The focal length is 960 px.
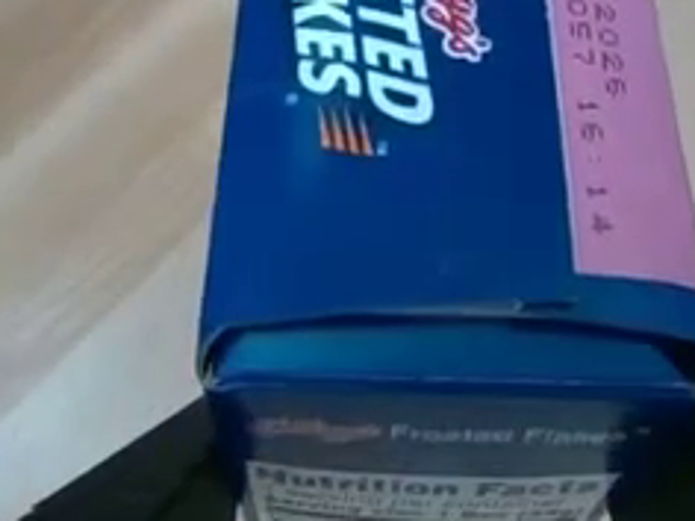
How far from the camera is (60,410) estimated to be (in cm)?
20.8

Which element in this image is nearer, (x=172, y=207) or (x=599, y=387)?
(x=599, y=387)

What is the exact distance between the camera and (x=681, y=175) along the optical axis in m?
0.083

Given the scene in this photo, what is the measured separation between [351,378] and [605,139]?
0.030 m

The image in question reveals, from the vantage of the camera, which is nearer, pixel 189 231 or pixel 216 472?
pixel 216 472

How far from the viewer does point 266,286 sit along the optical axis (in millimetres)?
75

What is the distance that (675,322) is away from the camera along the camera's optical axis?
0.077 m

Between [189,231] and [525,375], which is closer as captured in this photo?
[525,375]

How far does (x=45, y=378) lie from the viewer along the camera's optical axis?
0.209 m

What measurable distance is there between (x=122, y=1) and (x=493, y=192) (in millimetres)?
179

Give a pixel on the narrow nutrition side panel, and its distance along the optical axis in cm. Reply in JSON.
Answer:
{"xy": [407, 513], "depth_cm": 10.4}

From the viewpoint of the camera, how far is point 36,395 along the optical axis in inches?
8.18

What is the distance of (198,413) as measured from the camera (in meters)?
0.095

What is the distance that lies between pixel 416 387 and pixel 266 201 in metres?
0.019

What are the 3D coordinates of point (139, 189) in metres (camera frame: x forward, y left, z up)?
(0.222, 0.049, 0.016)

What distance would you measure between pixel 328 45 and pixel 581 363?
34 mm

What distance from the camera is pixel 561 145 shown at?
3.18 inches

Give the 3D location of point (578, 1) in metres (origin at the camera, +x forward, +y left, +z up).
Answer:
(0.086, -0.021, 0.023)
